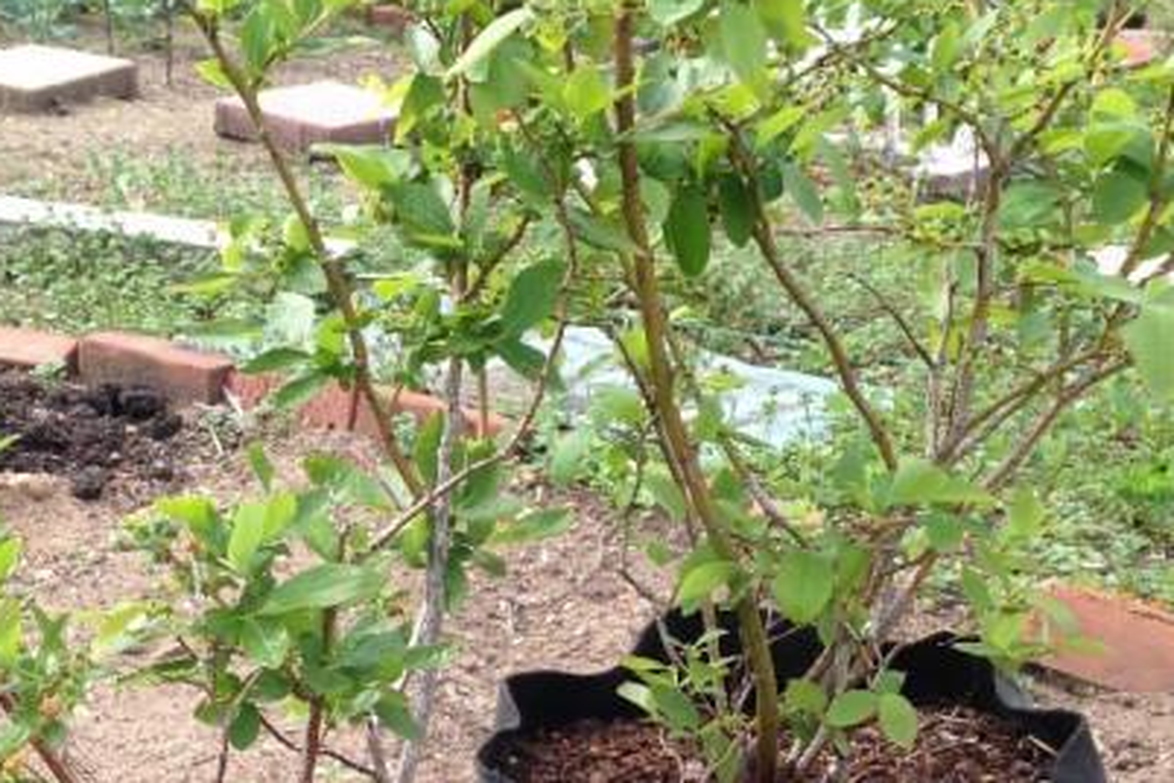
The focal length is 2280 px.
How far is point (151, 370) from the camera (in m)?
4.598
